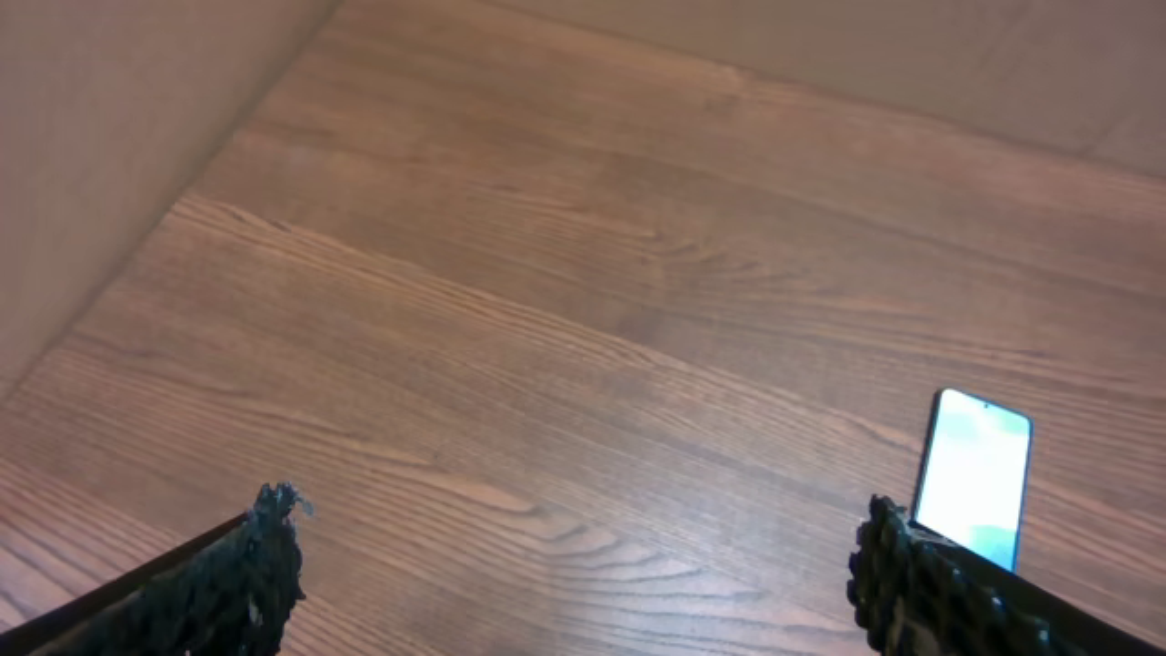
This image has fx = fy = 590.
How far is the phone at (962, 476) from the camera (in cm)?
45.4
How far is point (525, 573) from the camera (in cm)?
44.9
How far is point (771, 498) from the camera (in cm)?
47.2
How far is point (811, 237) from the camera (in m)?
0.582
